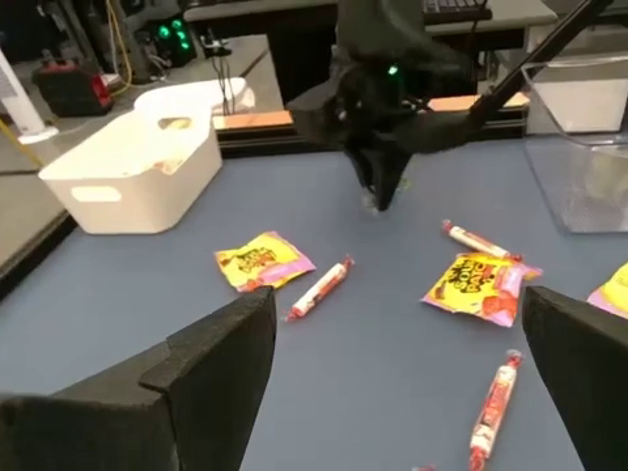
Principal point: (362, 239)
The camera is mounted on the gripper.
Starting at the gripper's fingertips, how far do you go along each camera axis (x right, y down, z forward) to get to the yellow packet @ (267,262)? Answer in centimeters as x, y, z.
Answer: -10.1, 0.3, 30.0
